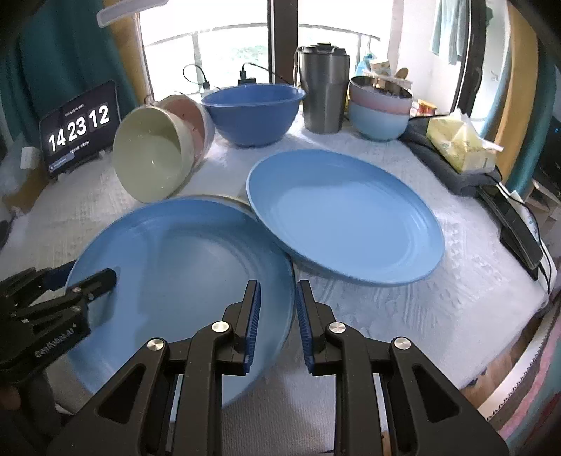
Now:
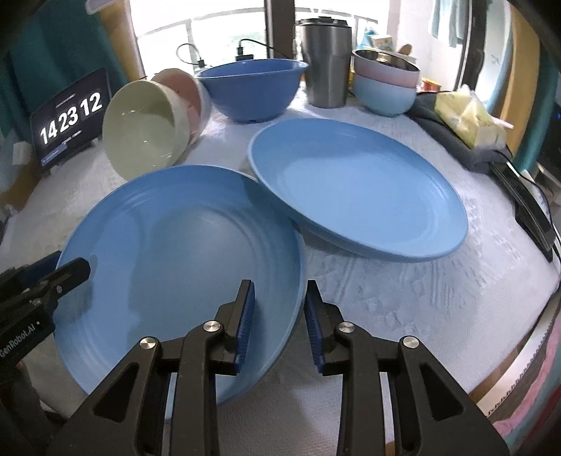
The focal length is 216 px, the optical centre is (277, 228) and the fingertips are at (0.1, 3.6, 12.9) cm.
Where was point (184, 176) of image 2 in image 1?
[189, 207]
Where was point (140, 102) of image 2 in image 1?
[148, 126]
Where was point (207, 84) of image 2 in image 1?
[210, 110]
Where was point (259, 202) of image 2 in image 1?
[254, 228]
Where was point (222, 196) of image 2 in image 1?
[220, 225]
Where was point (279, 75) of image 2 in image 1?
[278, 105]
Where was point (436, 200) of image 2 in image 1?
[418, 227]
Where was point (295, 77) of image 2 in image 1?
[293, 106]
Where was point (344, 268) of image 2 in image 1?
[324, 288]
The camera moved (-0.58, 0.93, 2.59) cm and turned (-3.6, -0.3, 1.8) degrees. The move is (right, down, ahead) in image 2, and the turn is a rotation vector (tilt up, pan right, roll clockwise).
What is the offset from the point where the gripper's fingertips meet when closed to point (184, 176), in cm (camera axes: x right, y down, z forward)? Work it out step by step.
Same point in image 1: (189, 207)
Lens distortion: too large to triangulate
Estimated depth ≈ 18.1 cm
Right of the camera ≈ -8.6 cm
Down from the camera ≈ -4.8 cm
Offset = (right, down, depth) - fingertips = (-8.6, -4.8, 18.1) - (0.1, 3.6, 12.9) = (-8.7, -8.4, 5.2) cm
Between the fingers? no
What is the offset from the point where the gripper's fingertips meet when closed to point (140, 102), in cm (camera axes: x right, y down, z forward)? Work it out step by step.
Same point in image 1: (148, 126)
Lens distortion: too large to triangulate
Estimated depth ≈ 19.0 cm
Right of the camera ≈ -16.7 cm
Down from the camera ≈ -15.4 cm
Offset = (right, down, depth) - fingertips = (-16.7, -15.4, 19.0) - (0.1, 3.6, 12.9) = (-16.8, -19.0, 6.1) cm
Between the fingers? no
